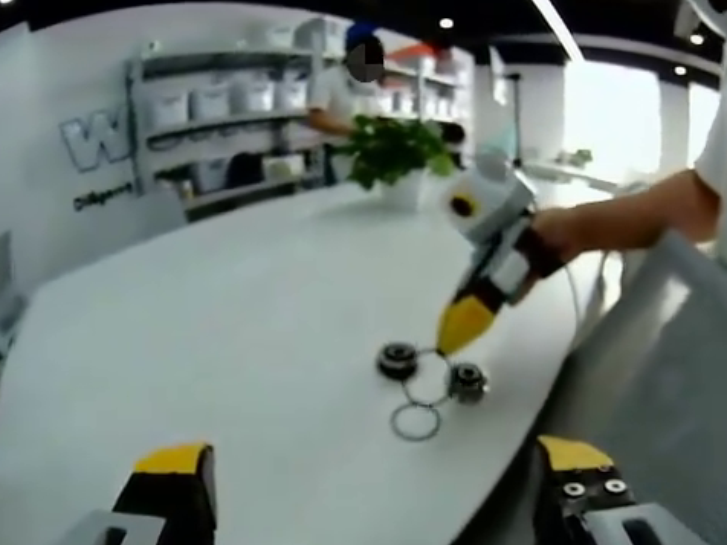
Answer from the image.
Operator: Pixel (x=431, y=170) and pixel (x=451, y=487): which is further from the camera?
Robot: pixel (x=431, y=170)
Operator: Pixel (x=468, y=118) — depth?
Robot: 410.1 cm
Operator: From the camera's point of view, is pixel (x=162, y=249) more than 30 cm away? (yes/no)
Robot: yes
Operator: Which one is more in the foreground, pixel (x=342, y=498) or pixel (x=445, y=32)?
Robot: pixel (x=342, y=498)
